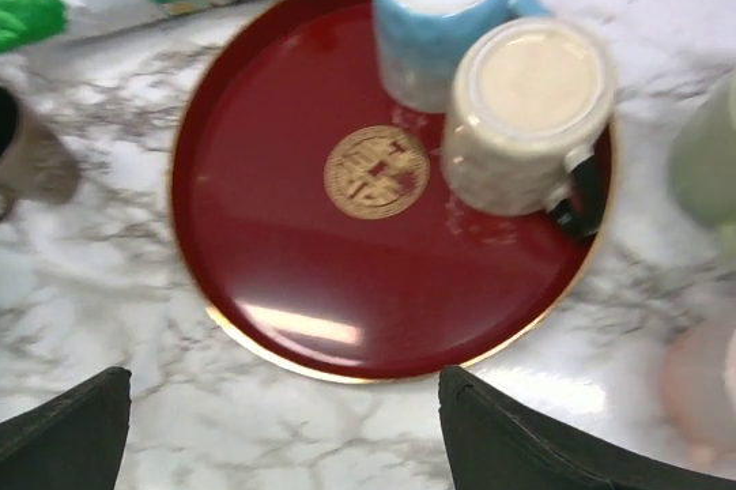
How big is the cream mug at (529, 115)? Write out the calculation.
Physical size ≈ 11.3 cm
Opposite edges: (520, 214), (538, 18)
Apparent size = √((538 - 520)² + (214 - 18)²) = 197 px
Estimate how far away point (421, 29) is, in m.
0.306
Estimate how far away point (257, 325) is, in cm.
37.6
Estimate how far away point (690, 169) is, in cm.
30.6
